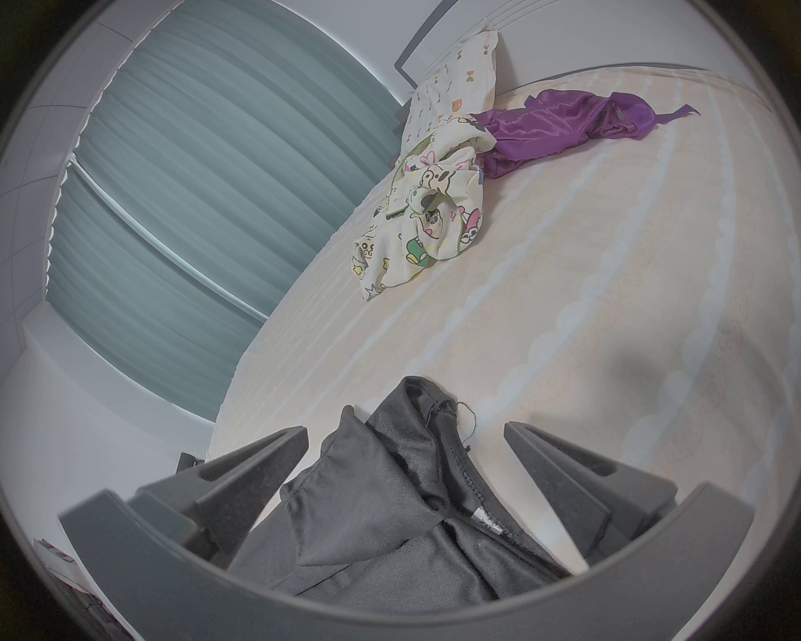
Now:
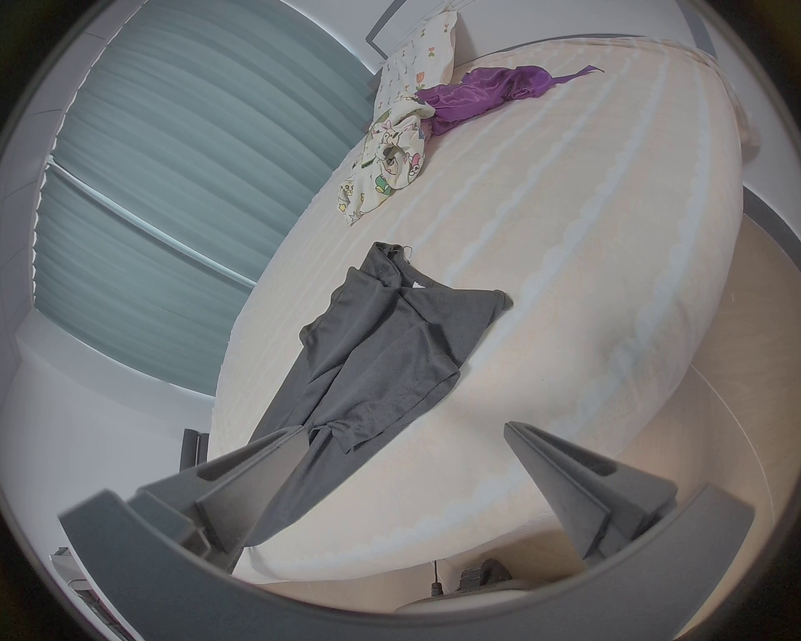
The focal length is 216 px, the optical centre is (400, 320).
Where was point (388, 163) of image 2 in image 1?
[428, 219]
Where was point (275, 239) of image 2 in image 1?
[289, 273]
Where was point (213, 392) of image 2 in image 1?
[213, 418]
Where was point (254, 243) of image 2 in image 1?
[268, 275]
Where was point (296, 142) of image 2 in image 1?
[318, 174]
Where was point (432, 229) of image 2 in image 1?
[519, 387]
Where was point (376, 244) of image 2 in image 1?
[405, 382]
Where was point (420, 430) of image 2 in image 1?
out of view
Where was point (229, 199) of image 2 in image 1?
[245, 227]
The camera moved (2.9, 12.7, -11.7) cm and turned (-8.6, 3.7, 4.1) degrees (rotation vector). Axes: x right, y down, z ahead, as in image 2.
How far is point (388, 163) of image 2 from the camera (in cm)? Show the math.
Match in image 1: (428, 219)
Lens distortion: too large to triangulate
Estimated depth ~ 33.4 cm
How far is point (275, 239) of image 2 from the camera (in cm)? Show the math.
Match in image 1: (289, 273)
Lens distortion: too large to triangulate
Estimated depth ~ 144.3 cm
